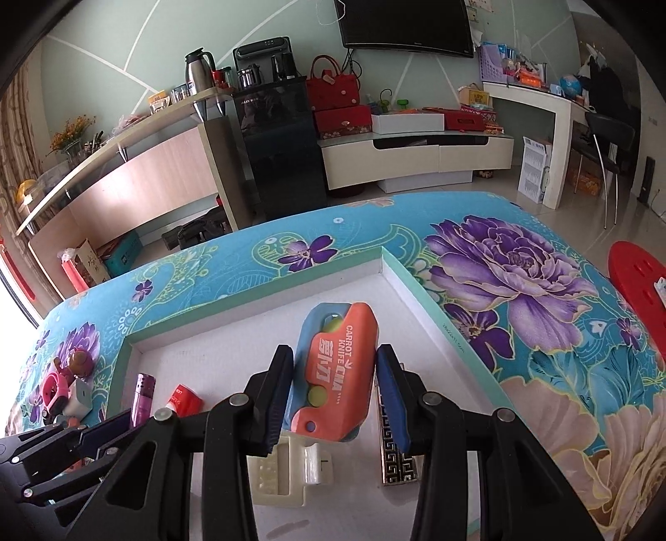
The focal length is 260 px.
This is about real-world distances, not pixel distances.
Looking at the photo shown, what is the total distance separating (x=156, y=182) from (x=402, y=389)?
1.531 metres

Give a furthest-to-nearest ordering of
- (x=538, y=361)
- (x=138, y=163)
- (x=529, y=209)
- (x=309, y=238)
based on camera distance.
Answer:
(x=529, y=209)
(x=138, y=163)
(x=309, y=238)
(x=538, y=361)

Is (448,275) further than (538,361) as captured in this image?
Yes

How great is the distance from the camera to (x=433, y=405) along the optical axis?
0.238 ft

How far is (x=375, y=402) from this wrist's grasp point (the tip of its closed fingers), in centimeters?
5.9

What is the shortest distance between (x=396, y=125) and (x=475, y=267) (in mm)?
1214

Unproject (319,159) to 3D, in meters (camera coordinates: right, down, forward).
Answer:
(-0.060, -0.594, 1.092)

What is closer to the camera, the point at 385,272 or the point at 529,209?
the point at 385,272

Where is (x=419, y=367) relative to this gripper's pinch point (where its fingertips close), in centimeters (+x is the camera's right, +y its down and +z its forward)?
(6.4, 2.3, 4.4)

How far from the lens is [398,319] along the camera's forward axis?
0.210m

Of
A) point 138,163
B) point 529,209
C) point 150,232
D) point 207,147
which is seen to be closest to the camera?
point 207,147

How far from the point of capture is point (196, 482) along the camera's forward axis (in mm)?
121

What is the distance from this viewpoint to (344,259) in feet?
0.778

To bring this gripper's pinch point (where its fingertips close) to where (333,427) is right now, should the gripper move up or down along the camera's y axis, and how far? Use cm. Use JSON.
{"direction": "down", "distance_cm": 2.6}

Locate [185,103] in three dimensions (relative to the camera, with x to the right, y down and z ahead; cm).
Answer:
(-48.2, -60.2, 57.7)

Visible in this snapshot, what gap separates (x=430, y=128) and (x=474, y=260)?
1296 millimetres

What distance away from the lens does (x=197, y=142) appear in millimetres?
1022

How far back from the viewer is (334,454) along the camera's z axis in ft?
0.448

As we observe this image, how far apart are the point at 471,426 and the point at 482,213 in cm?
32.8

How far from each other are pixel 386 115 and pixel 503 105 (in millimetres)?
1117

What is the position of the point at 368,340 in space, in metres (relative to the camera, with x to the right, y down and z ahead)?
(0.017, 0.026, 0.120)

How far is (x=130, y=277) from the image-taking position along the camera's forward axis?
13.04 inches

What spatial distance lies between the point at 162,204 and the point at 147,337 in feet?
4.408

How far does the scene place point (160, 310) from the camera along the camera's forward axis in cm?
26.3

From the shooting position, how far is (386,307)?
0.222m

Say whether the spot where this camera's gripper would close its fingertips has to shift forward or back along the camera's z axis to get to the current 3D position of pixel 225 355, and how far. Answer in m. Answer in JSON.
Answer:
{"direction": "forward", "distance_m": 0.079}

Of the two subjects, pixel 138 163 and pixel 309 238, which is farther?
pixel 138 163
